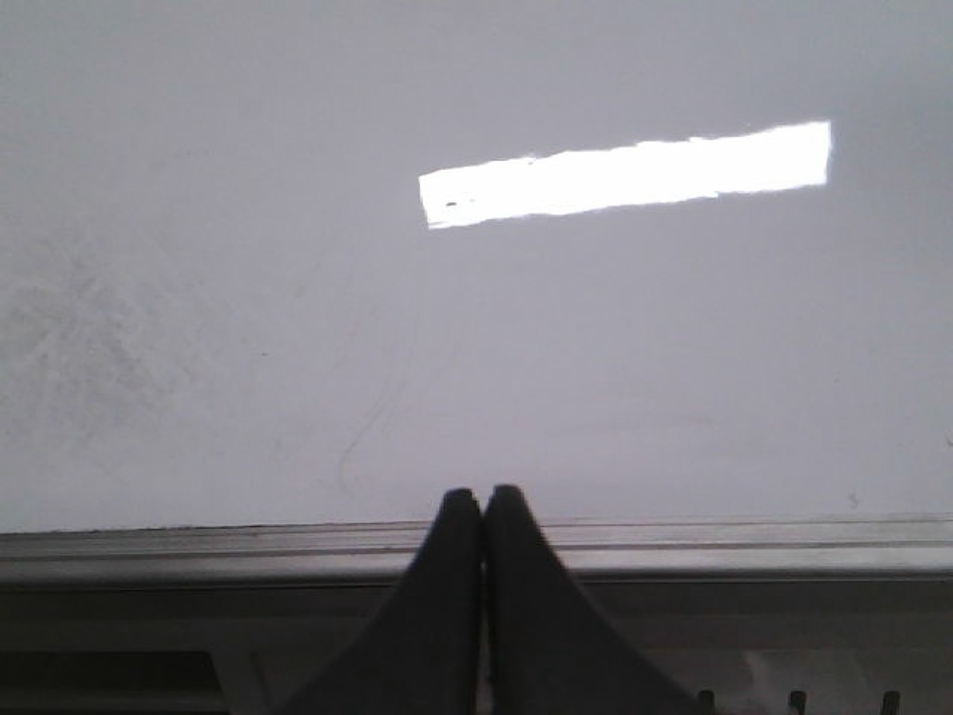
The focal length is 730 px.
How far is the board at (90, 328) from my fingertips?
=> 266 mm
